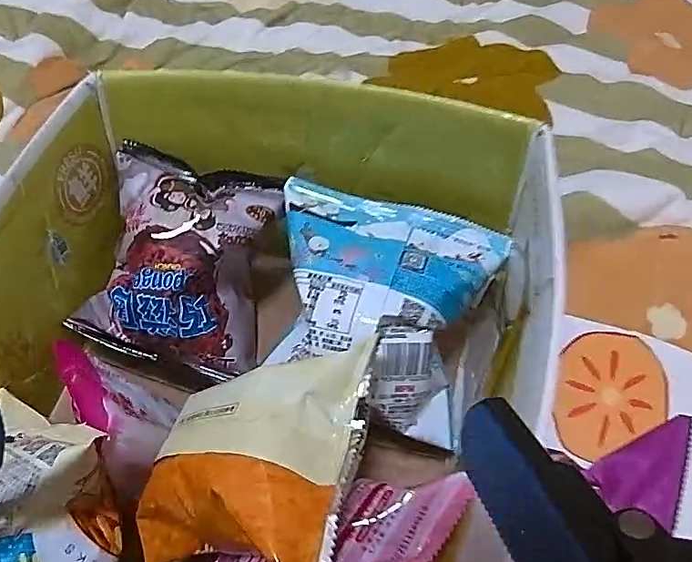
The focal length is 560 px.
Between the purple packet at (637, 473) and the fruit-print tablecloth at (610, 382), the one that comes first in depth is the purple packet.
The spot at pixel (73, 359) sits 10 inches from the camera.
The z-distance from the camera to the spot at pixel (214, 27) is 33 inches.
From the lens, the spot at pixel (534, 61) is about 28 inches away.
The Euclidean distance from the spot at pixel (214, 27) to the fruit-print tablecloth at (610, 382) measures 31 inches.
